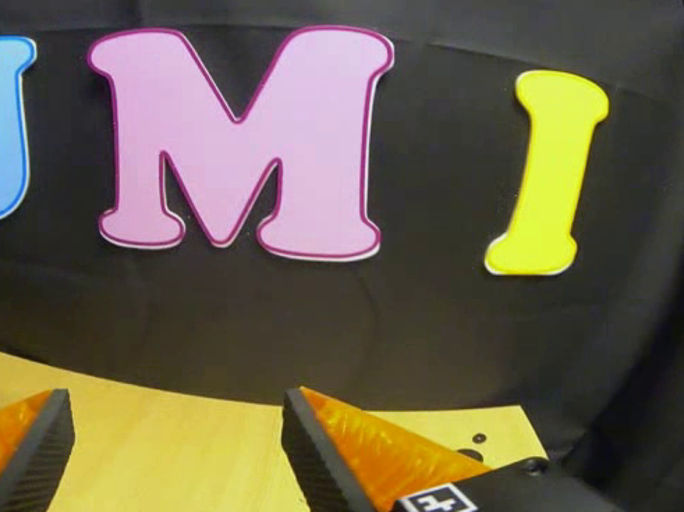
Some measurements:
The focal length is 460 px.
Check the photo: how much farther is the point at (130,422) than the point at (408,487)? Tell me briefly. My estimate is 48.8 centimeters.
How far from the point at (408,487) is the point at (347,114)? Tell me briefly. Close to 44.6 centimeters.
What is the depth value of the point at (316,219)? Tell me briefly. I'd estimate 52.6 centimeters.
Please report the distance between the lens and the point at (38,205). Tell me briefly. 47.6 centimeters from the camera.
